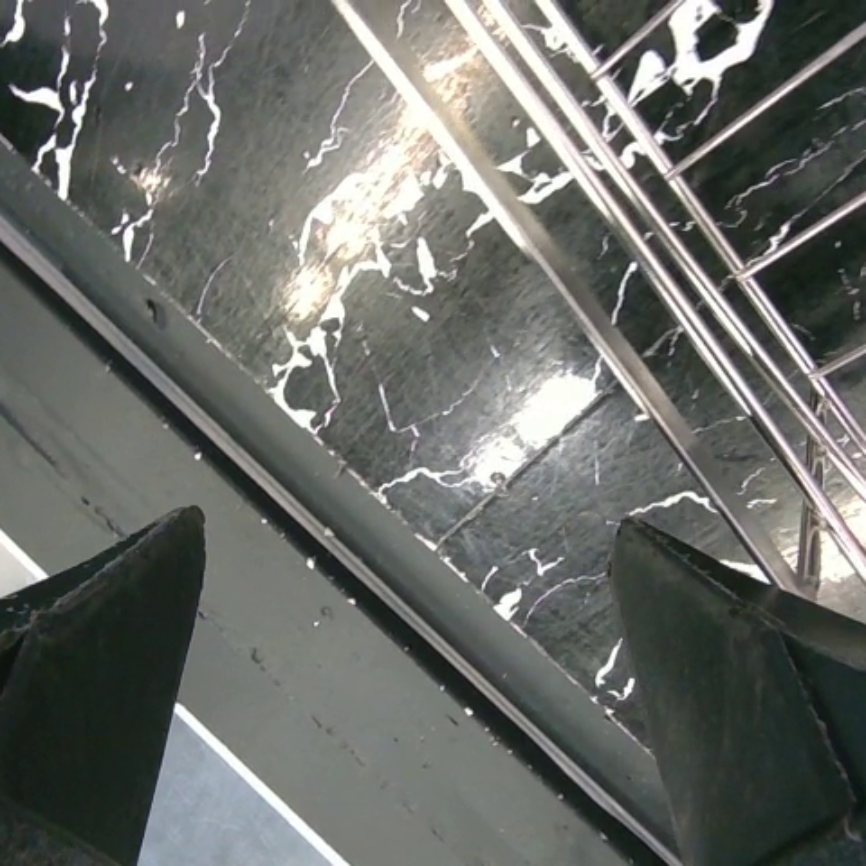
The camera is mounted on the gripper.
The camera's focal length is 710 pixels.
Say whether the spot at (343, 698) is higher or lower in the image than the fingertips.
lower
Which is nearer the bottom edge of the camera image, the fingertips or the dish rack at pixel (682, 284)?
the fingertips
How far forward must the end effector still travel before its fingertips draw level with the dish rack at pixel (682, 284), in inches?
3.2
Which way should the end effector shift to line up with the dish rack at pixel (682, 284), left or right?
right
